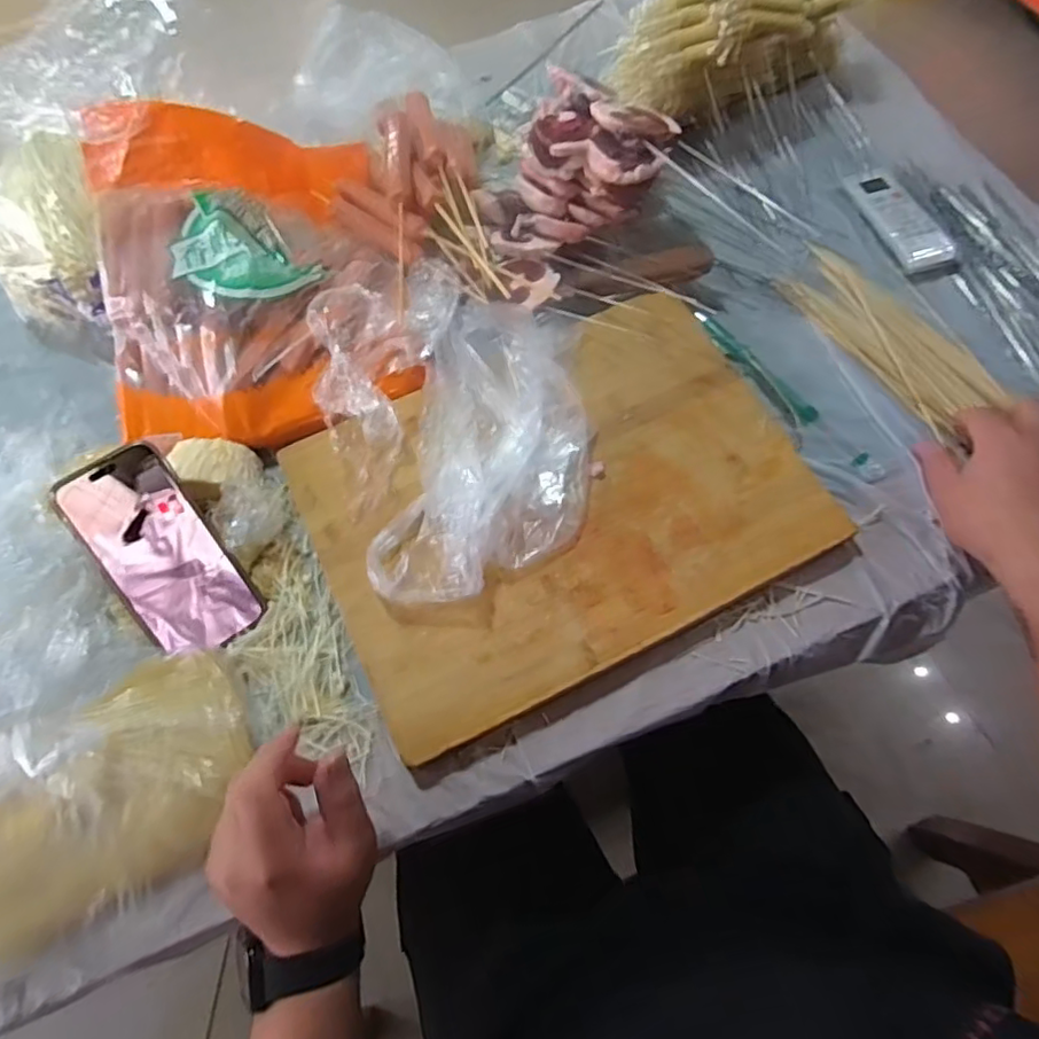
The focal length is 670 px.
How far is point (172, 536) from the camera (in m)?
0.492
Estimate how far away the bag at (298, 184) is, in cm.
56.4
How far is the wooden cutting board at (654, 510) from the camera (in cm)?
53.7
